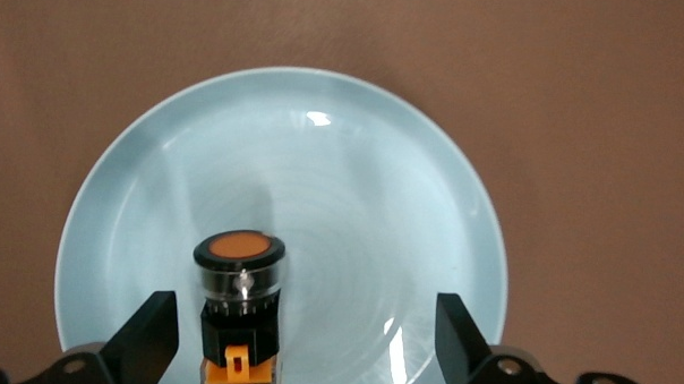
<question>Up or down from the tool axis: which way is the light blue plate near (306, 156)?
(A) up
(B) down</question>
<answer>(A)</answer>
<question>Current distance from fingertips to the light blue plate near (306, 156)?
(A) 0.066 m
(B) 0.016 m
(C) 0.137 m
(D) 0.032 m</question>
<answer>(A)</answer>
